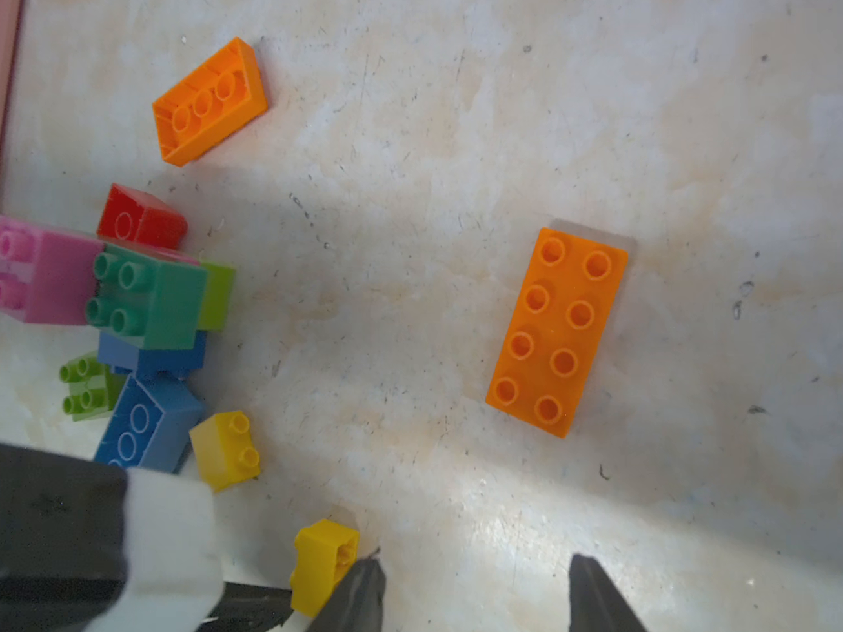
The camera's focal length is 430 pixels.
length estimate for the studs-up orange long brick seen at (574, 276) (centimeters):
6.1
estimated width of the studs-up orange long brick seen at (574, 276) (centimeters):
3.0
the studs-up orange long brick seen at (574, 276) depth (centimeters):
14.7
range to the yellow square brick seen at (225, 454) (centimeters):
19.6
